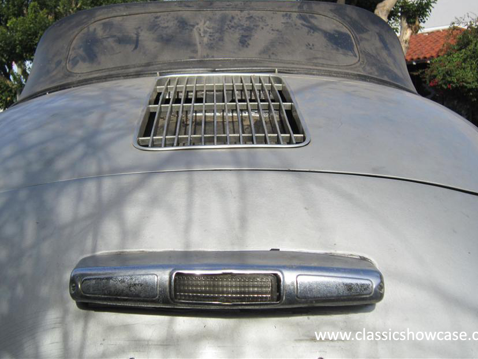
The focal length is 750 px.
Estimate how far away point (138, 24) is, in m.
2.551
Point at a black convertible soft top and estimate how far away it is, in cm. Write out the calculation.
Pixel: (216, 41)
Opposite edges: (38, 44), (396, 39)
Apparent size = sqrt((396 - 38)**2 + (44 - 39)**2) = 358 px
True size ~ 118.0 cm
Depth = focal length * true size / apparent size = 750 * 118.0 / 358 = 247.2 cm
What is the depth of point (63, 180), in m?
1.663
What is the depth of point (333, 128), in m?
1.785
